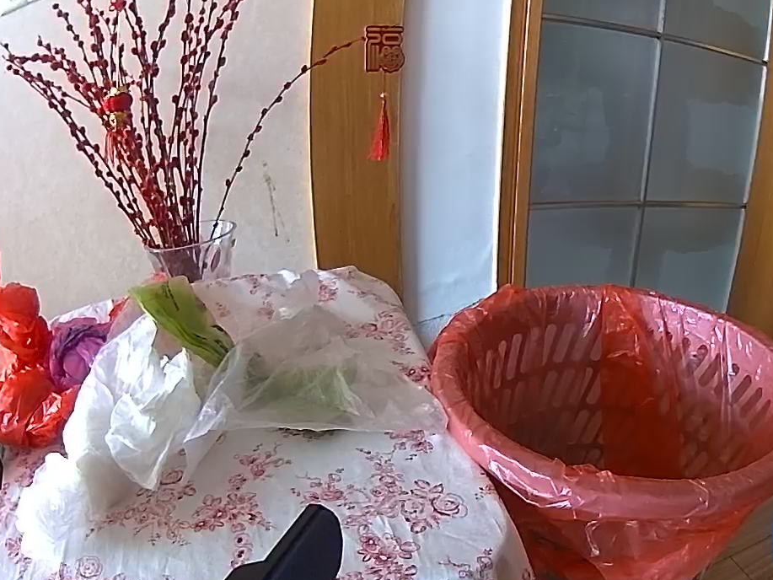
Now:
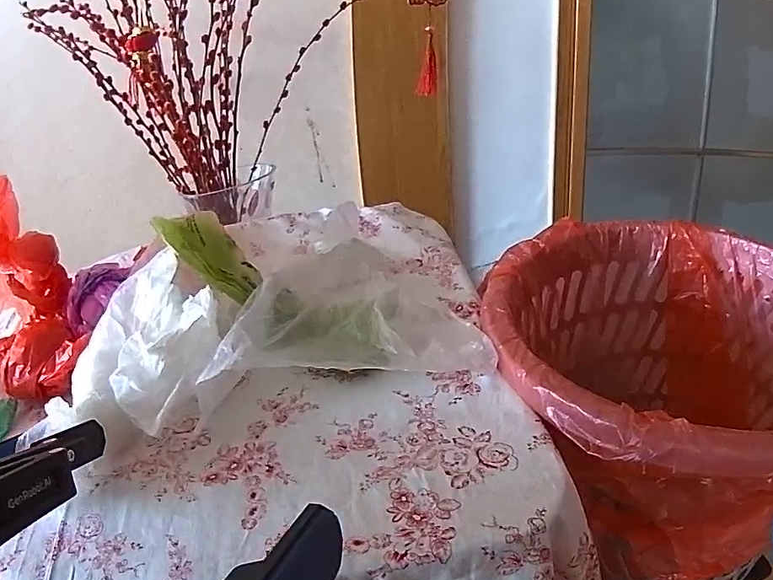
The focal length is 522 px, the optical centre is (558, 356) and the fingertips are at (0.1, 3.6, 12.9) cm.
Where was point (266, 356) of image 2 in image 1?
[244, 417]
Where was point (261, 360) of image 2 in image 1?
[240, 421]
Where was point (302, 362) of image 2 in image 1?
[276, 423]
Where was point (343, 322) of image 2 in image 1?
[308, 385]
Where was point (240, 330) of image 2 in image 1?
[222, 394]
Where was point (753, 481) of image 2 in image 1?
[673, 522]
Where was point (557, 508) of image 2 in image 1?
[502, 549]
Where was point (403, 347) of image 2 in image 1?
[363, 409]
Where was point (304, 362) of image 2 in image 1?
[278, 423]
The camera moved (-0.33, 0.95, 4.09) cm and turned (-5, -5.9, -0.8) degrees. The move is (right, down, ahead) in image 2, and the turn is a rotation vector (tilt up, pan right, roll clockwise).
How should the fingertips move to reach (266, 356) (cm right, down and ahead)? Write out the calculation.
In image 1: (244, 417)
Lens distortion: too large to triangulate
Depth by eye ≈ 24.8 cm
Right of the camera ≈ -15.6 cm
Down from the camera ≈ 0.0 cm
From the fingertips = (right, down, depth) − fingertips = (-15.6, 0.0, 24.8) − (0.1, 3.6, 12.9) = (-15.7, -3.6, 11.9) cm
Between the fingers? no
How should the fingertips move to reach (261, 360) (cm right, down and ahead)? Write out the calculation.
In image 1: (240, 421)
Lens distortion: too large to triangulate
Depth by eye ≈ 22.8 cm
Right of the camera ≈ -14.7 cm
Down from the camera ≈ 0.2 cm
From the fingertips = (right, down, depth) − fingertips = (-14.7, 0.2, 22.8) − (0.1, 3.6, 12.9) = (-14.8, -3.4, 9.9) cm
Between the fingers? no
